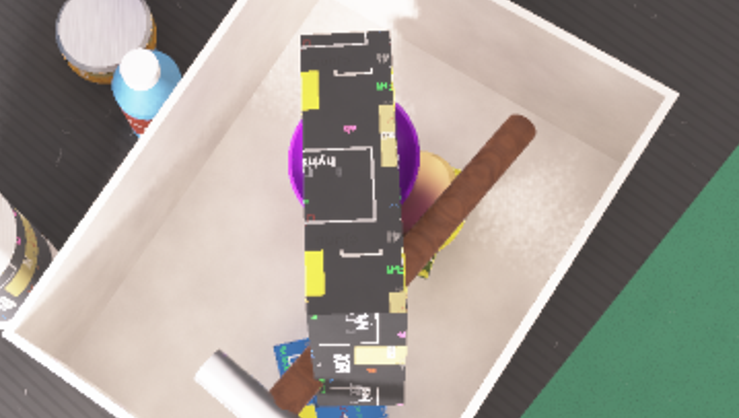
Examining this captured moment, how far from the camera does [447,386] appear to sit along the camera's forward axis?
106.6cm

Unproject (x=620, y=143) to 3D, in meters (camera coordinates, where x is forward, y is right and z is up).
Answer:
(1.072, 0.194, 0.052)

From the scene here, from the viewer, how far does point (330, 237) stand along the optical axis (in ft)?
2.674

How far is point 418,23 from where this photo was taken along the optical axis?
3.566ft

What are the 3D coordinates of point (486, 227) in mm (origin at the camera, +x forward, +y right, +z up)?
(1098, 94, -15)

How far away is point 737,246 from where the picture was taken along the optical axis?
2.048m

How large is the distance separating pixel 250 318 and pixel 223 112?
170 millimetres

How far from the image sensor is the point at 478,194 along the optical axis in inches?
39.05

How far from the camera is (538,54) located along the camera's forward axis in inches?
39.68

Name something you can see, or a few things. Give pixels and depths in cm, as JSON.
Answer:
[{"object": "can", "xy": [103, 29], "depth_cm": 110.8}]

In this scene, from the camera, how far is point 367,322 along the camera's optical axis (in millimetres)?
802

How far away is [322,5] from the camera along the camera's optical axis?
3.764 ft
